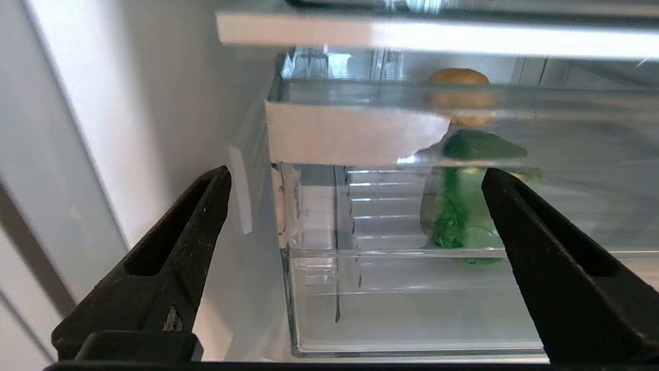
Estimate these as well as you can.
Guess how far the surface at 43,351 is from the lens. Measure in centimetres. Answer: 16.9 cm
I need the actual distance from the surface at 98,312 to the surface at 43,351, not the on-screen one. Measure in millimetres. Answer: 156 mm
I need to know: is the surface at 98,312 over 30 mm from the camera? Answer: yes
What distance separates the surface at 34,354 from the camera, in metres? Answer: 0.169 m
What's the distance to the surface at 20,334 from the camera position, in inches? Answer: 6.3 in
